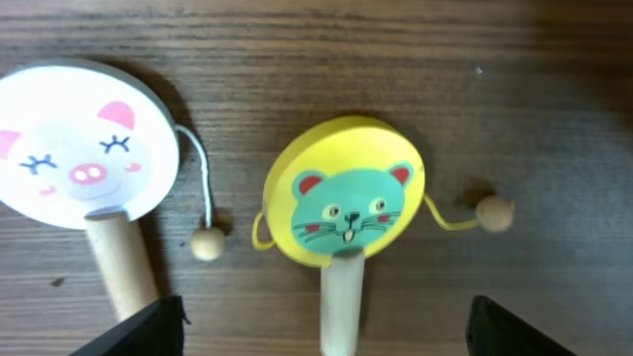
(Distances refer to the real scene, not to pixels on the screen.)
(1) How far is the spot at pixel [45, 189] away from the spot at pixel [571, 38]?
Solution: 15.5 centimetres
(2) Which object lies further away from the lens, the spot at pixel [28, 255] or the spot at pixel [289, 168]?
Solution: the spot at pixel [28, 255]
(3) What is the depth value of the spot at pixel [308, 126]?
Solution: 11.8 centimetres
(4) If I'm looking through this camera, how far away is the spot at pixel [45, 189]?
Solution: 10.9 centimetres
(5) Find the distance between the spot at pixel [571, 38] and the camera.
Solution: 10.6 centimetres
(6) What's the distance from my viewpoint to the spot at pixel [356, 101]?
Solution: 11.5 centimetres
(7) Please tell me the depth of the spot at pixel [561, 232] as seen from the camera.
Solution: 14.0 centimetres
